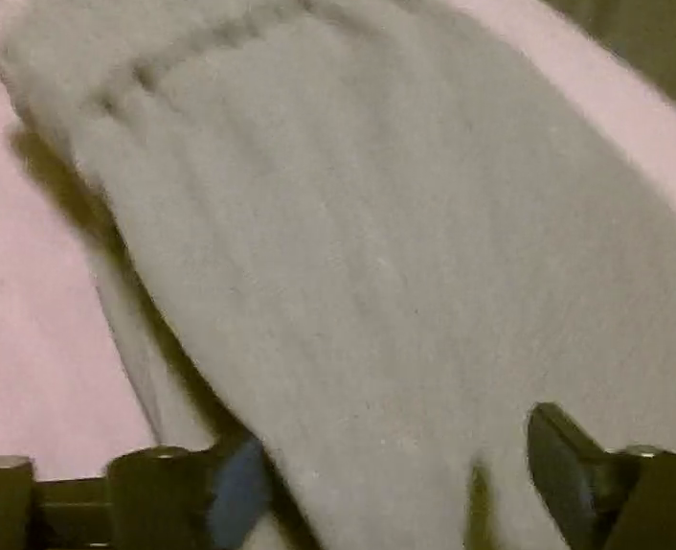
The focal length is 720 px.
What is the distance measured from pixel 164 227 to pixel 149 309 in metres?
0.020

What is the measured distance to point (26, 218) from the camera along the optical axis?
0.181m

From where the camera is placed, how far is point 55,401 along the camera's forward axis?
0.152 metres

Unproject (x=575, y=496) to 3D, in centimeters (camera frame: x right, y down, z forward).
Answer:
(3.8, 3.6, 10.6)

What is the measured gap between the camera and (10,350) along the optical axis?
156 millimetres

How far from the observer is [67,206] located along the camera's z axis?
186 millimetres

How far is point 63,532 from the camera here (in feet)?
0.293

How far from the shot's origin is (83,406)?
0.154m

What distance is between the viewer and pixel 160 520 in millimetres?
83

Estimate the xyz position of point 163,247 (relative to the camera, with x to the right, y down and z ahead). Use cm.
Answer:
(-4.1, -0.6, 16.4)

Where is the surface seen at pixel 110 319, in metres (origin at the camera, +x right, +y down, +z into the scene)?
(-0.056, 0.011, 0.168)

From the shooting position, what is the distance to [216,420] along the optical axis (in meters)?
0.153

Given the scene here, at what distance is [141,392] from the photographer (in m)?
0.159
